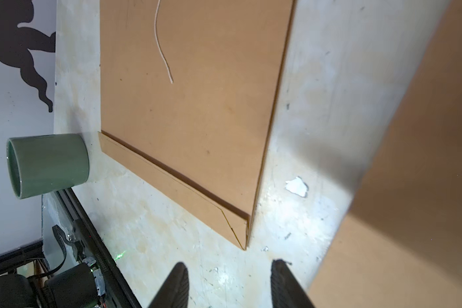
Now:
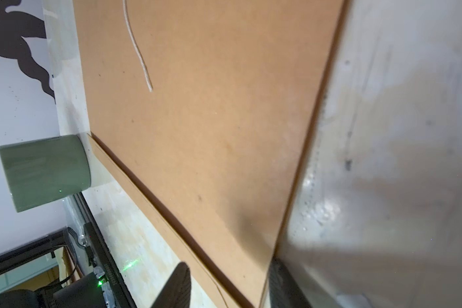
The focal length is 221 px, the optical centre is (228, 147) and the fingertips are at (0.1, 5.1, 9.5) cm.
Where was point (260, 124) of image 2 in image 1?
[251, 89]
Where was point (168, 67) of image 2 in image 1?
[188, 65]
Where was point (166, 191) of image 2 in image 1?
[179, 157]
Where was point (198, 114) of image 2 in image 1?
[209, 92]
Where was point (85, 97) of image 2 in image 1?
[99, 99]
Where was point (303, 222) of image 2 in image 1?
[268, 145]
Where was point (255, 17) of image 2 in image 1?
[247, 31]
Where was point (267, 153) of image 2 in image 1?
[255, 106]
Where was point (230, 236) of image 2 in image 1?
[231, 169]
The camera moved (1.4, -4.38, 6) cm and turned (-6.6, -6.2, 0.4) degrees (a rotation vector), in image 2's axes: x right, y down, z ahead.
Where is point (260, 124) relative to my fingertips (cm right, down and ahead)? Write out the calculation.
In image 1: (251, 89)
Lens distortion: small, but non-square pixels can throw off triangulation
Depth: about 8.5 cm
Right of the camera = (x - centre x) * depth / focal length = (260 - 228) * 8.5 / 221 = 1.2 cm
Down from the camera = (y - centre y) * depth / focal length = (124 - 147) * 8.5 / 221 = -0.9 cm
From the fingertips = (right, down, depth) - fingertips = (1.2, -0.9, 8.5) - (0.1, 5.1, 9.5) = (1.1, -6.0, -1.0) cm
Would the fingertips close on that exact spot? no
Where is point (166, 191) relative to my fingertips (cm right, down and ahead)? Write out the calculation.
In image 1: (179, 157)
Lens distortion: small
Without the rotation = (179, 157) rotated by (6.6, 6.2, -0.4) degrees = (204, 132)
Parallax in y = 132 - 191 = -59 px
Pixels from centre = 132 - 147 = -15 px
Depth = (focal length * move down - pixels from centre * move ahead) / parallax = (221 * (-4.38) - (-15) * 6) / (-59) = (-967.98 - (-90)) / (-59) = -877.98 / (-59) = 14.9 cm
Right of the camera: about -4.2 cm
Down from the camera: about 2.8 cm
From the fingertips = (right, down, depth) - fingertips = (-4.2, 2.8, 14.9) - (0.1, 5.1, 9.5) = (-4.3, -2.3, 5.4) cm
Would the fingertips close on that exact spot? no
